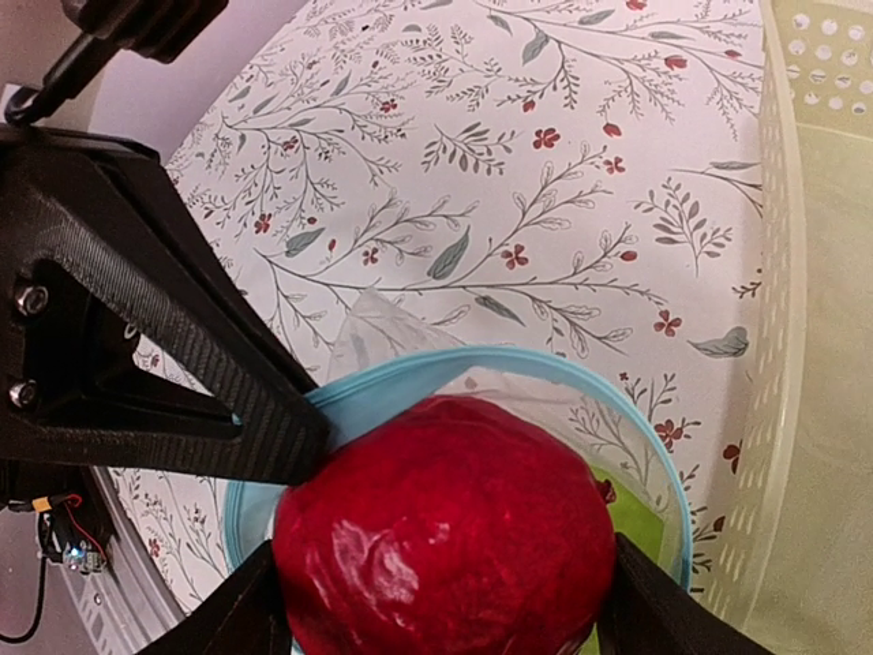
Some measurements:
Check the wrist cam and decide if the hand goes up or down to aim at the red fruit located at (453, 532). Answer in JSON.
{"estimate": "up"}
